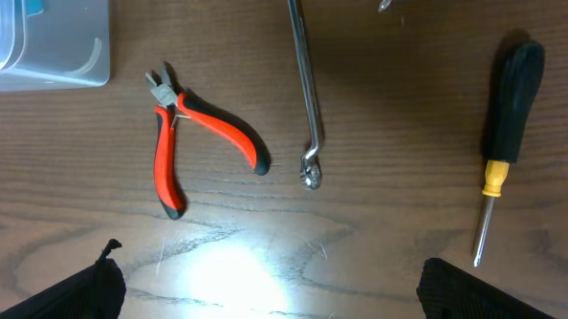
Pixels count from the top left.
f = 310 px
From the wrist camera, does the black-and-yellow screwdriver seen at (516,87) show up left or right of the gripper?
Options: right | left
right
the pliers seen at (224,123) less than 3 inches from the end effector fingertips
Options: No | Yes
No
in the cam frame, jaws up or down toward the black-and-yellow screwdriver seen at (516,87)
Options: down | up
up
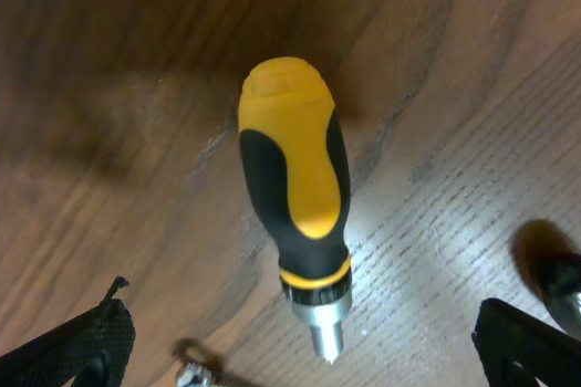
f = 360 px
the black-and-yellow screwdriver seen at (293,150) less than 1.2 inches from the end effector fingertips
Options: No | Yes
No
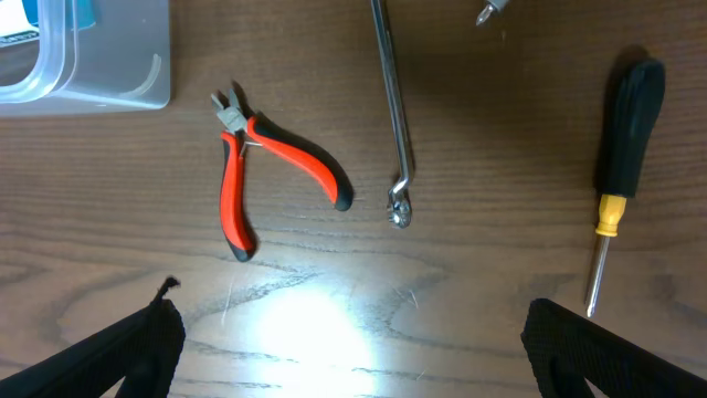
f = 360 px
the pliers seen at (298,150) less than 9 inches from the end effector fingertips
Options: No | Yes
Yes
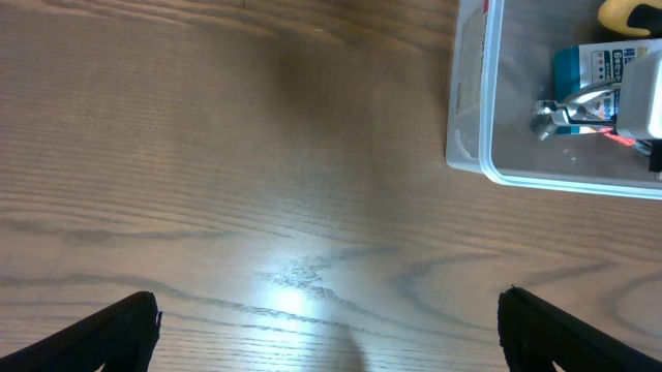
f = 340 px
the black-and-yellow screwdriver seen at (631,17) less than 9.5 inches from the end effector fingertips
Options: Yes | No
No
